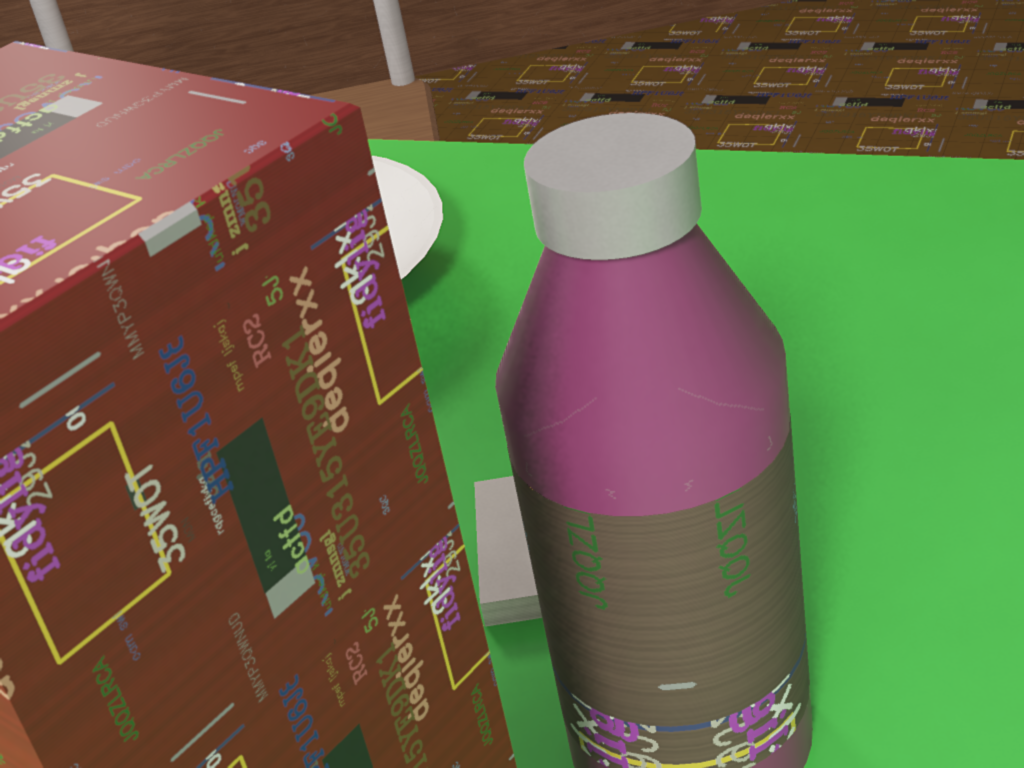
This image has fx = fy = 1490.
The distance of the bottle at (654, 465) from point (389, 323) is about 8.5cm.
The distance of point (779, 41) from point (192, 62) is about 114.7cm.
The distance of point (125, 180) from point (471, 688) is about 9.8cm.
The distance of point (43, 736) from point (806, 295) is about 35.9cm.
